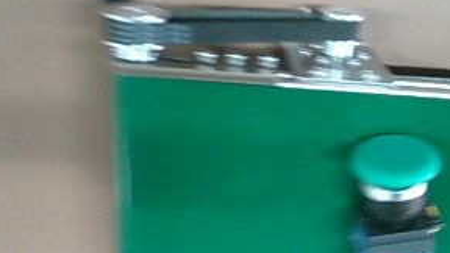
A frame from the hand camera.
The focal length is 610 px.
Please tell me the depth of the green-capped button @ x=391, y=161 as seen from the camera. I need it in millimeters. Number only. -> 287
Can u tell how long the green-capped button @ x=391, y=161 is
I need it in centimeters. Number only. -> 4.2
